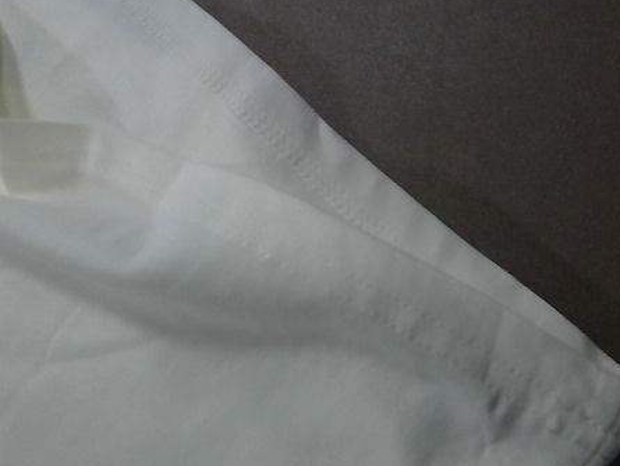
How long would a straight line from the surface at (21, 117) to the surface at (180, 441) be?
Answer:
Approx. 13.9 cm.
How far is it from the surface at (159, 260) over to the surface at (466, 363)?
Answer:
Approx. 9.6 cm.
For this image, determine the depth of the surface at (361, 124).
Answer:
Approx. 20.8 cm.
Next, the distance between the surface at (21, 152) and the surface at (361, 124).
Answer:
Approx. 12.6 cm.
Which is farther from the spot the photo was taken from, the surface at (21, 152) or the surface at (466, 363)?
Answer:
The surface at (21, 152).
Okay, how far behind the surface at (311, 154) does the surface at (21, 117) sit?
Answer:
Approx. 4.8 cm.
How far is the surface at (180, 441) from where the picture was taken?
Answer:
Approx. 21.2 cm.
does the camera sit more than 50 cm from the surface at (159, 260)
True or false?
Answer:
False.
